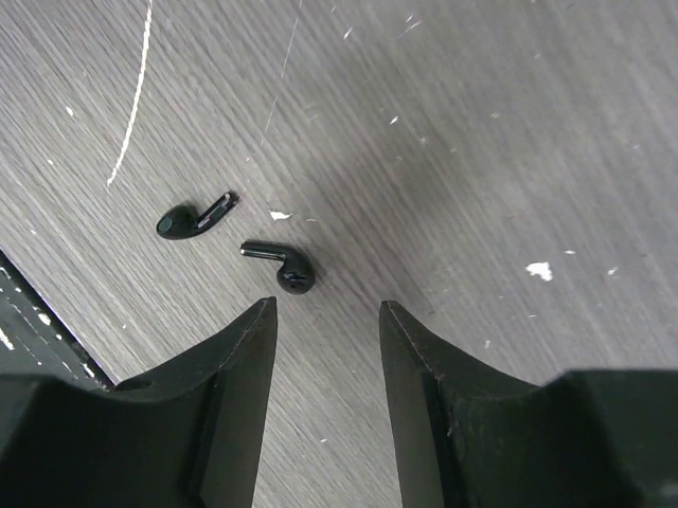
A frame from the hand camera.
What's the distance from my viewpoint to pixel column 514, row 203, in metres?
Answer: approx. 0.159 m
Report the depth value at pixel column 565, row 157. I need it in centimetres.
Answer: approx. 15.3 cm
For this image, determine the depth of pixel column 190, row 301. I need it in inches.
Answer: approx. 7.2 in
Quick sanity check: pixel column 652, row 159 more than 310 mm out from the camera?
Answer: no
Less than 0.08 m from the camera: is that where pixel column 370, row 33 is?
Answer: no
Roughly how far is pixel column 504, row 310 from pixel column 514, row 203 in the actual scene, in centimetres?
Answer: approx. 4.4 cm
